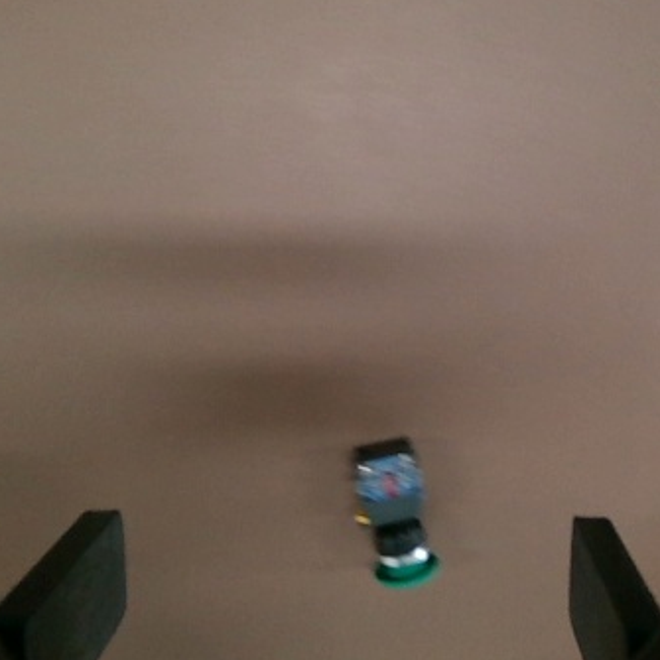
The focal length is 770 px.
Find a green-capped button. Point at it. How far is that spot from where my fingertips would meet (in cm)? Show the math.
Where the fingertips would meet: at (354, 536), depth ~ 16.4 cm
Green-capped button: at (395, 525), depth ~ 43.5 cm
Forward = object depth - fingertip depth = 43.5 - 16.4 = 27.1 cm
Right of the fingertips ~ 0.5 cm
Down from the fingertips ~ 9.2 cm
Straight-line distance = sqrt(forward**2 + right**2 + down**2) = sqrt(27.1**2 + 0.5**2 + 9.2**2) = 28.6 cm
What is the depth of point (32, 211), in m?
0.414
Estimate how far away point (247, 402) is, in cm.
43.9
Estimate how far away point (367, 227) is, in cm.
43.4
